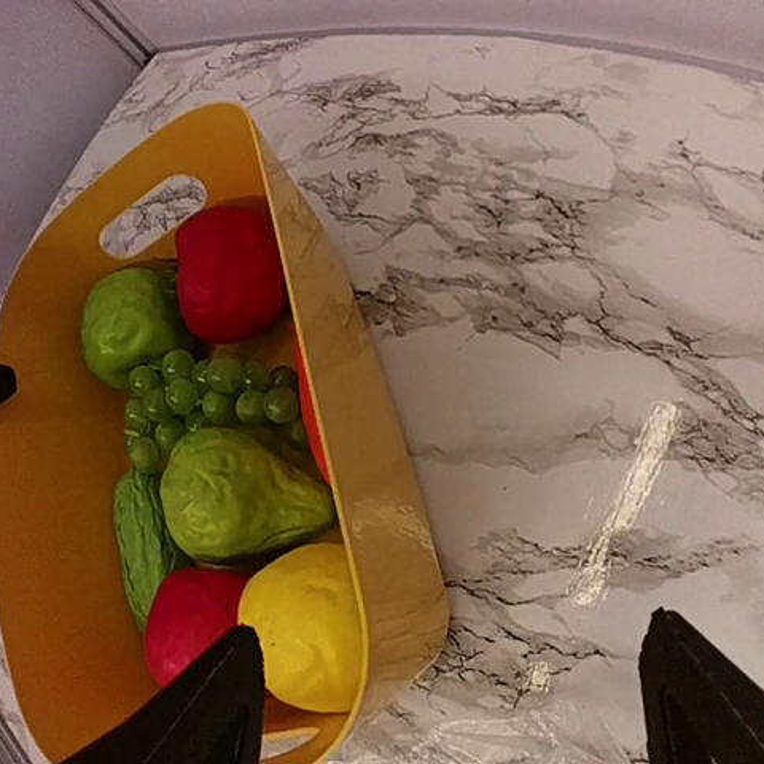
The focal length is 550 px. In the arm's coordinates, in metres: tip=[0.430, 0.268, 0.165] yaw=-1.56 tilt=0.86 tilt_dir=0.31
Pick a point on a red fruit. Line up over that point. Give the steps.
Red fruit: at (194, 605)
Where the gripper would land: (554, 603)
Gap right in the image ≈ -0.151 m
Gap up in the image ≈ -0.004 m
Image right, in the arm's axes = (cos(yaw), sin(yaw)) = (cos(-1.56), sin(-1.56)) = (0.011, -1.000)
Image up, in the arm's axes = (-sin(yaw), cos(yaw)) = (1.000, 0.011)
Move = gap right * image right + gap up * image up = -0.151 * (0.011, -1.000) + (-0.004) * (1.000, 0.011) = (-0.006, 0.151) m
Target = tip + move = (0.430, 0.268) + (-0.006, 0.151) = (0.424, 0.419) m
Distance to move = sqrt((-0.006)^2 + 0.151^2) = 0.151 m
Already lined up (within 0.02 m)? 0.151 >= 0.02, so no
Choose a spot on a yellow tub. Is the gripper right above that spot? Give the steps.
Yellow tub: at (53, 441)
Where the gripper would land: (554, 603)
Gap right in the image ≈ -0.283 m
Gap up in the image ≈ 0.078 m
Image right, in the arm's axes = (cos(yaw), sin(yaw)) = (cos(-1.56), sin(-1.56)) = (0.011, -1.000)
Image up, in the arm's axes = (-sin(yaw), cos(yaw)) = (1.000, 0.011)
Move = gap right * image right + gap up * image up = -0.283 * (0.011, -1.000) + 0.078 * (1.000, 0.011) = (0.075, 0.284) m
Target = tip + move = (0.430, 0.268) + (0.075, 0.284) = (0.505, 0.552) m
Distance to move = sqrt(0.075^2 + 0.284^2) = 0.294 m
Lined up (within 0.02 m)? 0.294 >= 0.02, so no
